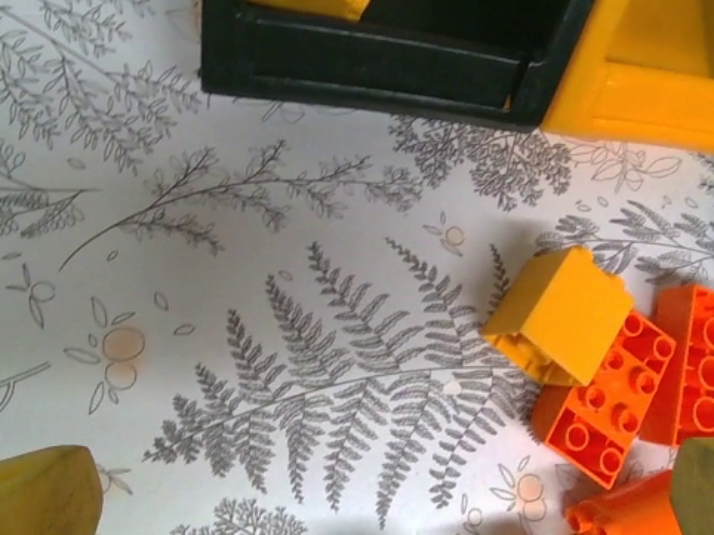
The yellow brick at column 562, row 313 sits 123 mm from the gripper's fingertips.
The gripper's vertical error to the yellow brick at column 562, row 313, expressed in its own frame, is 32 mm down.
